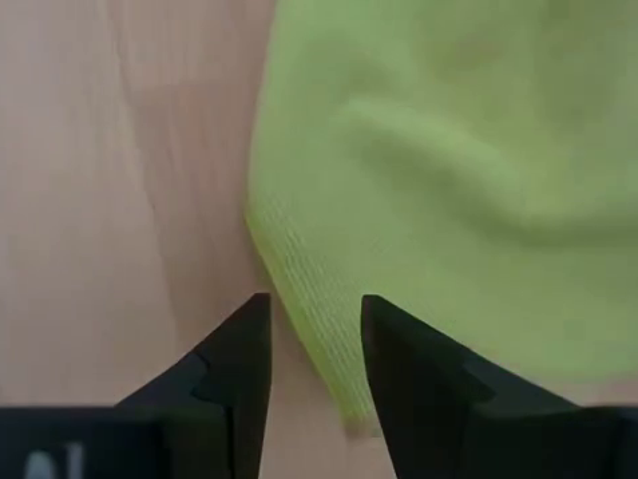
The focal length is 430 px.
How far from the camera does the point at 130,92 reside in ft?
0.462

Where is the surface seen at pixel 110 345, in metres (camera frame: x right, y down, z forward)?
(-0.069, 0.035, 0.138)

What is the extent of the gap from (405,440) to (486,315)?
8.5 cm

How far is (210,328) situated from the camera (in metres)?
0.143

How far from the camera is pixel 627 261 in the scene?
0.529 feet

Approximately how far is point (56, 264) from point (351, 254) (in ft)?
0.318

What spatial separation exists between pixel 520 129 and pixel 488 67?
2.4 cm

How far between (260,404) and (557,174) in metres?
0.132

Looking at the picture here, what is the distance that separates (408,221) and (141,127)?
0.311 ft

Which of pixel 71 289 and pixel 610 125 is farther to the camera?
pixel 610 125

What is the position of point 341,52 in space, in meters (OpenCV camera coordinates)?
(0.007, -0.061, 0.143)

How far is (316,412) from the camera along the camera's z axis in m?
0.148

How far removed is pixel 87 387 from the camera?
0.450 feet

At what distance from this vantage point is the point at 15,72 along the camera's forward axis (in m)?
0.136

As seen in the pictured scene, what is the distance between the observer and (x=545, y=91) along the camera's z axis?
15.9 centimetres

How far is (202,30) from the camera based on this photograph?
14.4cm

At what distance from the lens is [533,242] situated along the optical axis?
0.155 metres

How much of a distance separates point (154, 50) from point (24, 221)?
2.81 inches

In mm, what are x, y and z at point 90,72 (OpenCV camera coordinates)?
(-76, -56, 139)
